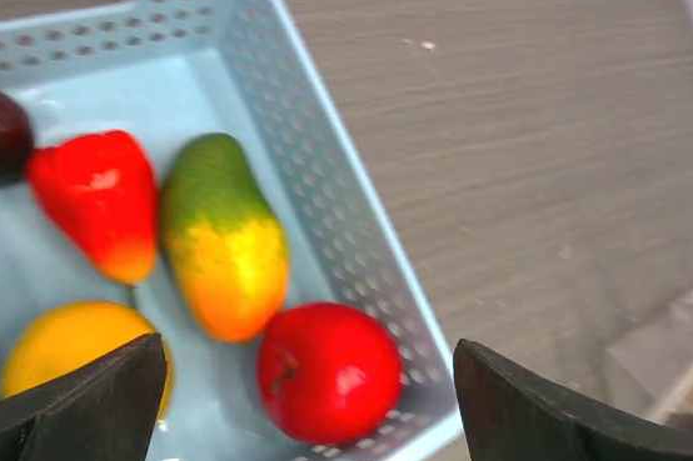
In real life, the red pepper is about 2.9 in long.
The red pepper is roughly 2.0 in across.
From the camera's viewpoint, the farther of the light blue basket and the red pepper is the light blue basket.
